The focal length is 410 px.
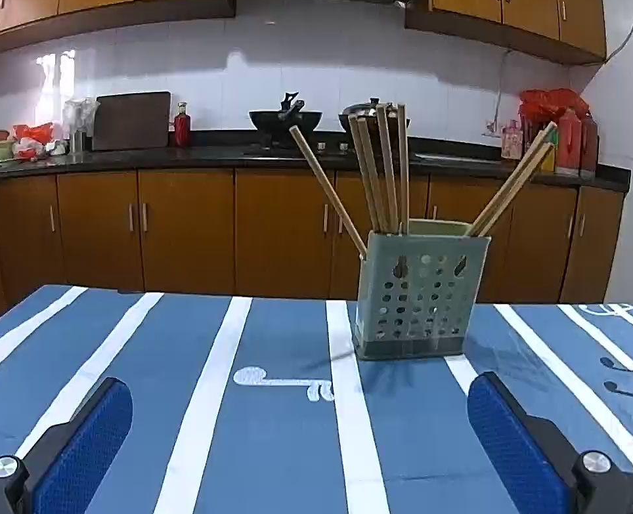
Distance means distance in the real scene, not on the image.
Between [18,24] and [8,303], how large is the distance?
1.363 metres

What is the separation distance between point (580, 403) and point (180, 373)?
419mm

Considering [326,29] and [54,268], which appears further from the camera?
[326,29]

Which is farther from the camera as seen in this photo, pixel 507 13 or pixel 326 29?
pixel 326 29

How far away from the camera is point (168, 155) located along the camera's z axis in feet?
5.038

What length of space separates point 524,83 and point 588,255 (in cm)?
105.1

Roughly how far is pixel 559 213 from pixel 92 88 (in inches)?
95.30

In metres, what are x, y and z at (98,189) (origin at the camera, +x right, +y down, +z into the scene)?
(-0.853, -0.269, 1.413)

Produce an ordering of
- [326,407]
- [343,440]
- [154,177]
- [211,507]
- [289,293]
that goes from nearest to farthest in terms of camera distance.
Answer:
[211,507]
[343,440]
[326,407]
[154,177]
[289,293]

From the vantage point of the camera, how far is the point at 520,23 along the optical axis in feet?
5.103

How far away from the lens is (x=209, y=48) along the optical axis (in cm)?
181.0

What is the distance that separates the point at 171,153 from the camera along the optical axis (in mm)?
1587

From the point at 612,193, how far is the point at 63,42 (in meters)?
3.014

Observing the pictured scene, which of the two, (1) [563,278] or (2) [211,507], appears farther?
(1) [563,278]

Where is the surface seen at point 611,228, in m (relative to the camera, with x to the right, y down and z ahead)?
(1.527, -0.150, 1.693)

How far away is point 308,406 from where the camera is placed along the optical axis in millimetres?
349

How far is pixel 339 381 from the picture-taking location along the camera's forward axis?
38.9 cm

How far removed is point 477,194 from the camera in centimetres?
157.7

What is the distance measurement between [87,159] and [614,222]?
8.342 feet

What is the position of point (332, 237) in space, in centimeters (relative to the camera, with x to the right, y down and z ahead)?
(6.2, -7.4, 157.1)

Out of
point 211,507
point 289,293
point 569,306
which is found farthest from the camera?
point 289,293

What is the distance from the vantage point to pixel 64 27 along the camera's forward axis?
1.525 metres

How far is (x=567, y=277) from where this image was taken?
1740 millimetres
